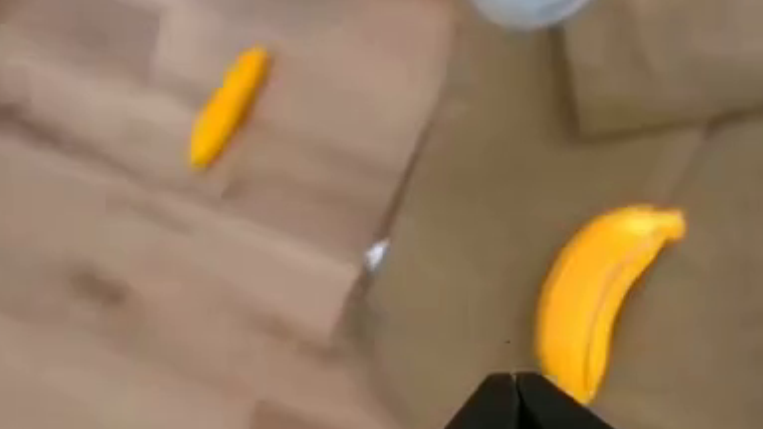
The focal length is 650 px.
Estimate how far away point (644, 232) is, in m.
0.291
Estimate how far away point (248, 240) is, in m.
0.336
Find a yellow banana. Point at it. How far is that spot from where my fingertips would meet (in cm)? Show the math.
Where the fingertips would meet: pixel (520, 400), depth ≈ 10.9 cm
Yellow banana: pixel (590, 298), depth ≈ 29.4 cm
Forward = object depth - fingertip depth = 29.4 - 10.9 = 18.5 cm
Right of the fingertips ≈ 5.0 cm
Down from the fingertips ≈ -1.4 cm
Straight-line distance = √(forward² + right² + down²) = √(18.5² + 5.0² + (-1.4)²) = 19.2 cm
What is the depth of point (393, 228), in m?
0.323
